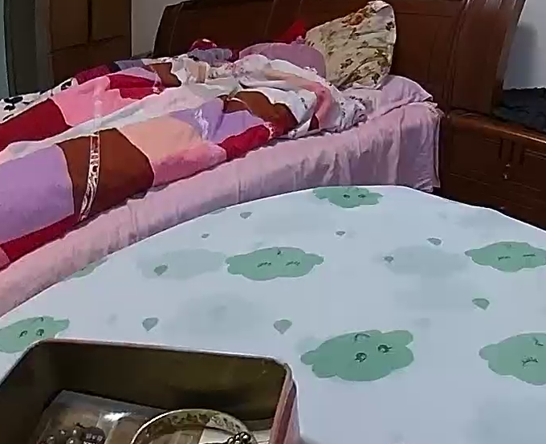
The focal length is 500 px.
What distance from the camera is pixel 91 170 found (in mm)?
930

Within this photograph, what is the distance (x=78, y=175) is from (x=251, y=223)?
604mm

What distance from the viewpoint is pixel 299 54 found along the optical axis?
1704mm

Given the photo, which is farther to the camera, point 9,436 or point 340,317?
point 340,317

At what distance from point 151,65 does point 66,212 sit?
881mm

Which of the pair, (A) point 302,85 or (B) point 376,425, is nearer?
(B) point 376,425

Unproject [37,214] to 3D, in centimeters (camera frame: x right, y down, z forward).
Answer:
(-43.1, -4.2, 83.4)

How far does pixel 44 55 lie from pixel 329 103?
245.1cm

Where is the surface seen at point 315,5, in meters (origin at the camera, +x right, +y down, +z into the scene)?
(0.118, -0.963, 2.035)

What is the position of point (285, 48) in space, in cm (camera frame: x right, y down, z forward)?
(1.0, -63.4, 173.3)

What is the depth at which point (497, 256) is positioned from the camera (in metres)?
0.362

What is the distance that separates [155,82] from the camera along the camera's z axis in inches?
58.06

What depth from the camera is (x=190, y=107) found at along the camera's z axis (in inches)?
48.78

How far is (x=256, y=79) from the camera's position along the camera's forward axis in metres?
1.510

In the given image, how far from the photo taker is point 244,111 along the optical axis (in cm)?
129.8

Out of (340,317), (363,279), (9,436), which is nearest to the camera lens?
(9,436)

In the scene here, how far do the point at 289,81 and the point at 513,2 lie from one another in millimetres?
848

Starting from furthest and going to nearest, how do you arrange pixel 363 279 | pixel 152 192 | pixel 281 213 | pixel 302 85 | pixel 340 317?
pixel 302 85
pixel 152 192
pixel 281 213
pixel 363 279
pixel 340 317

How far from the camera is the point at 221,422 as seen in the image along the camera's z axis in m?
0.228

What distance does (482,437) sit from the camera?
0.208 metres

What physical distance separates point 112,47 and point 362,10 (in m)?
2.222

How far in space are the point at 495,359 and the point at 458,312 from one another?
0.049 metres

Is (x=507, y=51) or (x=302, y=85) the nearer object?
(x=302, y=85)
